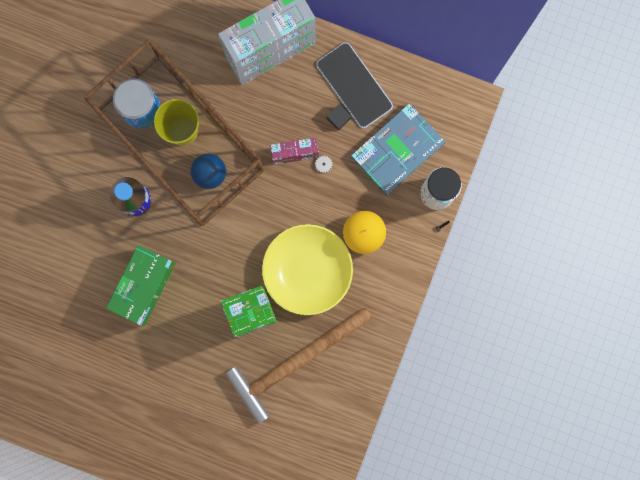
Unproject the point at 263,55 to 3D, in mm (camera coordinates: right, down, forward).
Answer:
(-101, -330, 2289)

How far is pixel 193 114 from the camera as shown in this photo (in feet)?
7.72

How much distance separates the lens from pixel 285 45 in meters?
2.31

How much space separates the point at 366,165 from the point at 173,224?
37.8 cm

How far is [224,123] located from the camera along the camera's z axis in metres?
2.28

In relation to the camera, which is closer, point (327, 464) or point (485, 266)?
point (327, 464)

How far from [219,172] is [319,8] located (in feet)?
2.62

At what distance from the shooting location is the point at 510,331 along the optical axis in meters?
3.07

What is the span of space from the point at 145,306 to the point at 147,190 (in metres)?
0.22

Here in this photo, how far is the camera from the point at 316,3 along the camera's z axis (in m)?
2.97

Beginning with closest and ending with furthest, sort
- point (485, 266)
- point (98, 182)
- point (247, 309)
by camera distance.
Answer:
point (247, 309) → point (98, 182) → point (485, 266)

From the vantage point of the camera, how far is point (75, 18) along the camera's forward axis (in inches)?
95.77

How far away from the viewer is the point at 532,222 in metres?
3.09

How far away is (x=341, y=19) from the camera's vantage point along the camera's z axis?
9.933 ft

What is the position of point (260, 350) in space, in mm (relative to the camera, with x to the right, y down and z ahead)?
(-111, 206, 2382)

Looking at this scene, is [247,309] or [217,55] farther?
[217,55]

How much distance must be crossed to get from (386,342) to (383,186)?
290mm
